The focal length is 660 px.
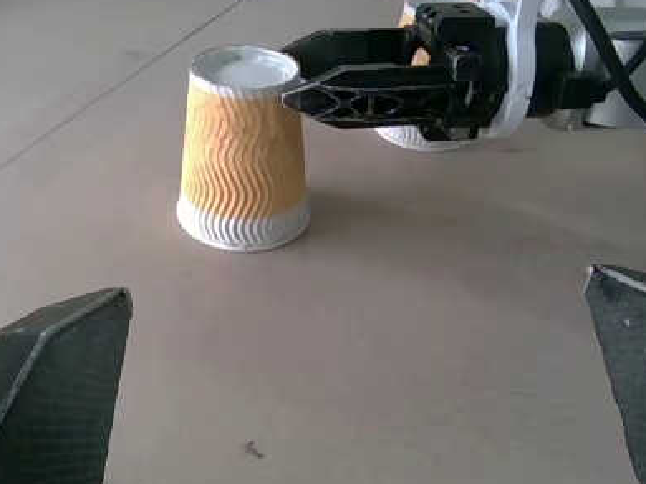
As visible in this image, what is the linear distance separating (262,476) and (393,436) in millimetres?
52

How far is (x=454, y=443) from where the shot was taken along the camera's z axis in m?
0.247

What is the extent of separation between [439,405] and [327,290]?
0.260 ft

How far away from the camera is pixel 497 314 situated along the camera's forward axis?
308 mm

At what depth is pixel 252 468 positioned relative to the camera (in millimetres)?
231

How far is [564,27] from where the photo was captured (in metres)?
0.317

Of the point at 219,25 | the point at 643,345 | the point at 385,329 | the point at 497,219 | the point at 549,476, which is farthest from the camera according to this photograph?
the point at 219,25

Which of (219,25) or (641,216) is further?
(219,25)

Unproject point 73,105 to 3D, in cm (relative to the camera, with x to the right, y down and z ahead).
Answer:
(-17.0, -9.4, 44.3)

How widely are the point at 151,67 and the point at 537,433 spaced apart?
1.279 ft

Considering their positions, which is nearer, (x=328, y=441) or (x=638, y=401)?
(x=638, y=401)

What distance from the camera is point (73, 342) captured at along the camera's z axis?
0.255ft

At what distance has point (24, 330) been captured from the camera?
7.4 centimetres

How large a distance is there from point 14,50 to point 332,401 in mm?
413

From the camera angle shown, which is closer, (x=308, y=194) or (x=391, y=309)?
(x=391, y=309)

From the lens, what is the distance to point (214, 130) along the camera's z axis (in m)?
0.306

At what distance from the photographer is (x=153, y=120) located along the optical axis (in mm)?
434

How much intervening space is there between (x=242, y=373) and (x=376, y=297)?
78mm

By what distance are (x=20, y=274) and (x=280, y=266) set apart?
12.3 cm

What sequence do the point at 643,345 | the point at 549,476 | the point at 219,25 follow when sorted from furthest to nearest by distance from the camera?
the point at 219,25 > the point at 549,476 > the point at 643,345

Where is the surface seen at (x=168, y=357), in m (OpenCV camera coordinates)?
(-0.064, 0.048, 0.268)

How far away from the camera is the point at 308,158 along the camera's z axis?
16.11 inches

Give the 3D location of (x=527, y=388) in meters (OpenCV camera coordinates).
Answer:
(0.085, 0.061, 0.271)
